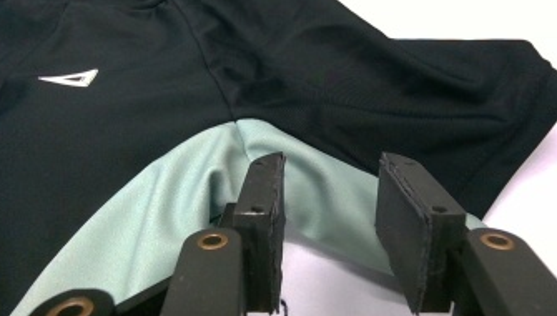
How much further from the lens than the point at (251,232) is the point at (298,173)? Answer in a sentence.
Compared with the point at (251,232), the point at (298,173) is farther from the lens by 3.8 cm.

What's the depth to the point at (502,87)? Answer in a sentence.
The distance between the lens and the point at (502,87) is 12.4 cm.

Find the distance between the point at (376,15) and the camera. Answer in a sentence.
From the lens, the point at (376,15) is about 18.8 cm away.

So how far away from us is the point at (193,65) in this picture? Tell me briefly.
The point at (193,65) is at a depth of 17.2 cm.

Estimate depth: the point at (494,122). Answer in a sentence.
Measured from the camera, the point at (494,122) is 11.7 cm away.

